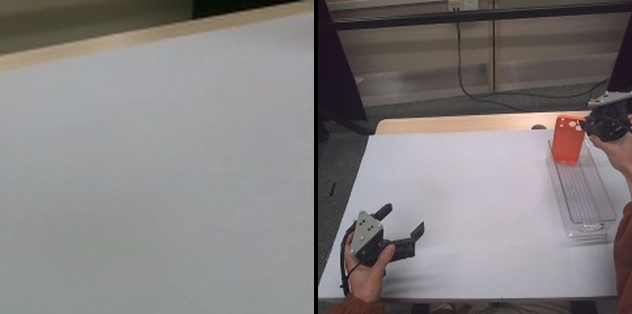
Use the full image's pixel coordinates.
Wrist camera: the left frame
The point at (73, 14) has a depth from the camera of 1631 millimeters.
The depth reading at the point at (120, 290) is 207 millimeters.
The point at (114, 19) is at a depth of 1745 millimeters.
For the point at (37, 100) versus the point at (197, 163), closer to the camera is the point at (197, 163).
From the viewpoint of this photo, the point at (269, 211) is 260 millimeters away.
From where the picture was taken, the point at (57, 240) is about 232 millimeters away.
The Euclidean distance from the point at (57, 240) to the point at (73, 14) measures 1510 millimeters.
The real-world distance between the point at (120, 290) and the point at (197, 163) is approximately 113 millimeters.
